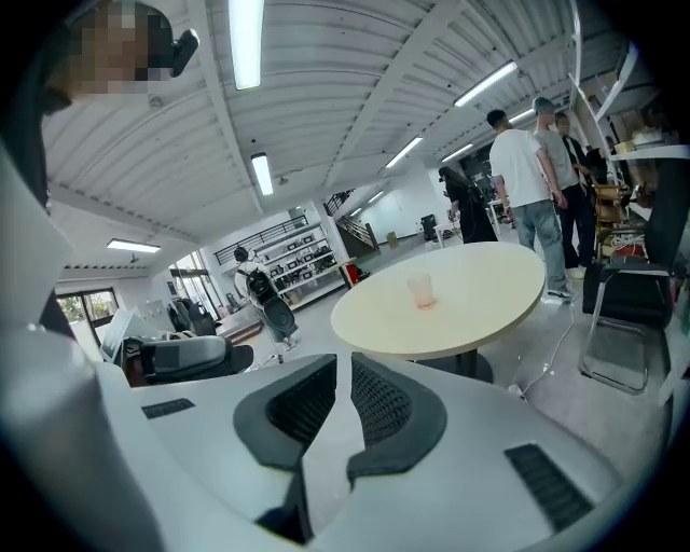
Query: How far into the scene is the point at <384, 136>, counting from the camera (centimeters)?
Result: Roughly 301.7 centimeters
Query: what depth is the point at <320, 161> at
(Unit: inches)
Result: Roughly 127.2 inches
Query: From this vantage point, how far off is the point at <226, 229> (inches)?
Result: Roughly 153.5 inches
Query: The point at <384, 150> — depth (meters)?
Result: Roughly 3.716 meters
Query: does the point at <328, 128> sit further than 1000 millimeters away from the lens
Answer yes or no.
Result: Yes
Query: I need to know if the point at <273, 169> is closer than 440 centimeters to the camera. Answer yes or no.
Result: Yes
